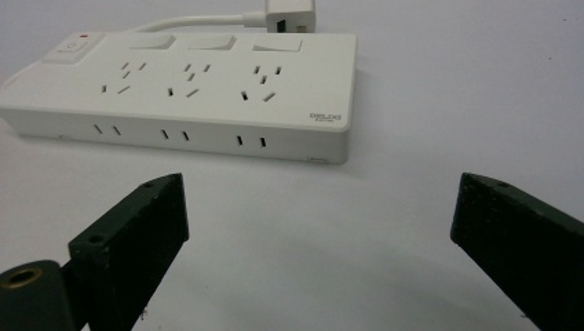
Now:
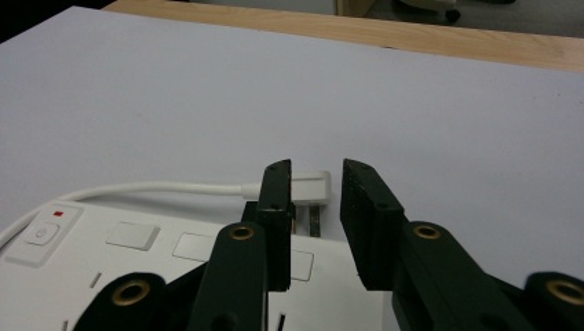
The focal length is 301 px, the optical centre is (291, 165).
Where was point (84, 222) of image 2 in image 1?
[108, 40]
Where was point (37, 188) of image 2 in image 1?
[52, 46]
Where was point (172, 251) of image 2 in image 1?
[188, 47]
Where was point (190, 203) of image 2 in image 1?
hidden
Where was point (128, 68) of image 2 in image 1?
out of view
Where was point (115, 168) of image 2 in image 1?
[124, 31]
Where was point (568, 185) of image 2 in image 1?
[499, 20]
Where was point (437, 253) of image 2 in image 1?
on the gripper
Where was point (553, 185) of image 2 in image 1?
[488, 20]
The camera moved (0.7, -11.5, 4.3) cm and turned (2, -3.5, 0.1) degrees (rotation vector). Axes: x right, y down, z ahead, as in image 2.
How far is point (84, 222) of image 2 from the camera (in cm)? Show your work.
In image 1: (108, 40)
Lens distortion: small
Corrected for the turn = (108, 40) rotated by (-2, 3.5, -0.1) degrees = (134, 56)
Parallax in y = 56 - 222 = -166 px
Pixels from centre = 56 - 165 = -109 px
Depth = (focal length * move down - pixels from centre * move ahead) / parallax = (301 * (-11.5) - (-109) * 4.3) / (-166) = (-3461.5 - (-468.7)) / (-166) = -2992.8 / (-166) = 18.0 cm
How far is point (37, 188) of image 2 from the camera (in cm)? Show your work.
In image 1: (52, 46)
Lens distortion: small
Corrected for the turn = (52, 46) rotated by (-2, 3.5, -0.1) degrees = (83, 63)
Parallax in y = 63 - 188 = -125 px
Pixels from centre = 63 - 165 = -102 px
Depth = (focal length * move down - pixels from centre * move ahead) / parallax = (301 * (-11.5) - (-102) * 4.3) / (-125) = (-3461.5 - (-438.6)) / (-125) = -3022.9 / (-125) = 24.2 cm
